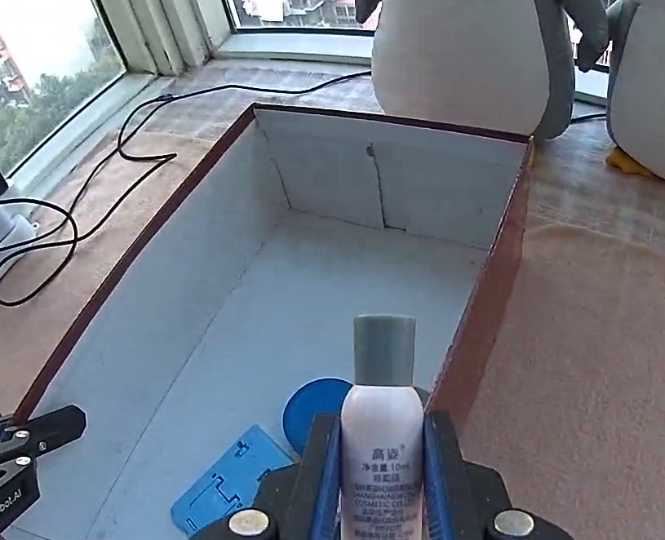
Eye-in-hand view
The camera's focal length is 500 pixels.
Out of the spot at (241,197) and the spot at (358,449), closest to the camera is the spot at (358,449).
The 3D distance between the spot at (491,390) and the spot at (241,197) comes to 20.9 cm.
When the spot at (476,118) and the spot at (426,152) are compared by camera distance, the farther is the spot at (476,118).
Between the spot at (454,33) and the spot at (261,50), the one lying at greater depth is the spot at (261,50).
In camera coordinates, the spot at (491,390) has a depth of 27.7 cm.
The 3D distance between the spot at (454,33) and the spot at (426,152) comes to 12.4 cm.
